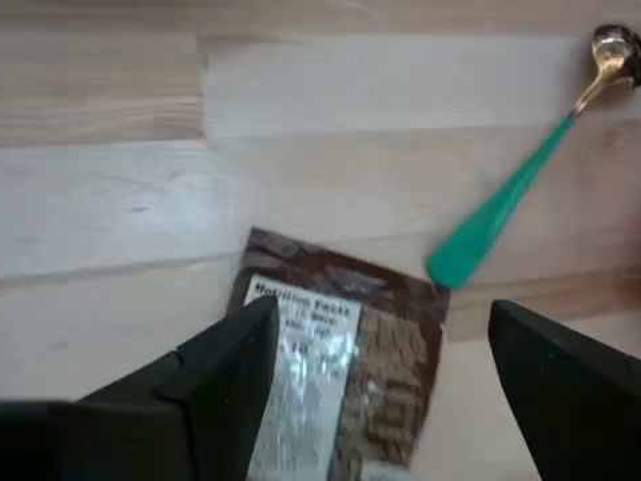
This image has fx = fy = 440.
Q1. Viewing this photo upside down, on which side of the green spoon handle at <457, 258> does the green-handled gold spoon at <620, 54> appear: right or left?
A1. Left.

Q2. Cropping in from just one edge, from which edge, top or bottom, would the green spoon handle at <457, 258> survive longer than the green-handled gold spoon at <620, 54>?
A2. Top.

Q3. To shift a digital zoom from framing the green-handled gold spoon at <620, 54> to framing the green spoon handle at <457, 258>, which horizontal direction must the view pan in the image, right or left?
A3. Left.

Q4. Scrolling through this picture from its lower end, which of the green-handled gold spoon at <620, 54> or the green spoon handle at <457, 258> do you come across first?
A4. The green spoon handle.

